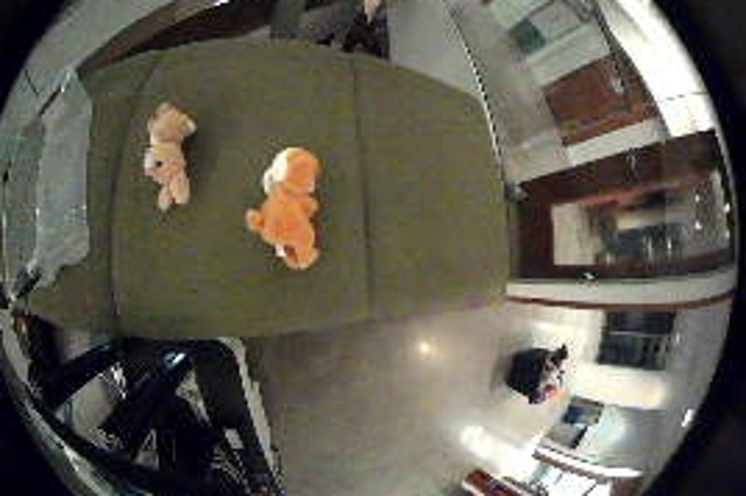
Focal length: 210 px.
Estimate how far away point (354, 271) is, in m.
0.436
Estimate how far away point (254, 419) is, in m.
0.469
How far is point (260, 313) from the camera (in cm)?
36.2
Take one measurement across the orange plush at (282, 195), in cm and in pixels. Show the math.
Real span ≈ 17.3 cm
Opposite edges: (282, 151), (282, 257)
Span in pixels = 257 - 151 = 106 px
